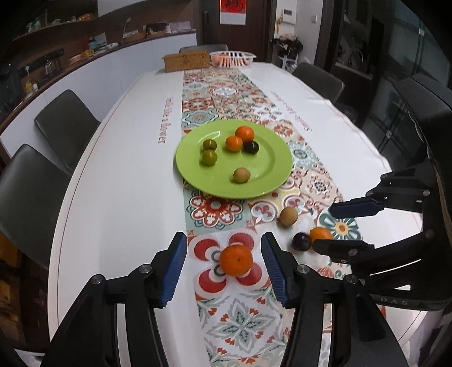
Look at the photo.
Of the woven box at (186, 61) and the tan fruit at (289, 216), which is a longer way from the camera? the woven box
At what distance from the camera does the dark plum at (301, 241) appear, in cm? 21.4 cm
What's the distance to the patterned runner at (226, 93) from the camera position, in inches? 21.2 in
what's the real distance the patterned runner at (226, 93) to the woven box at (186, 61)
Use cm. 47.4 cm
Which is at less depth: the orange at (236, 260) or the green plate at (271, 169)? the orange
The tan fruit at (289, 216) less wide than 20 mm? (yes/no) no
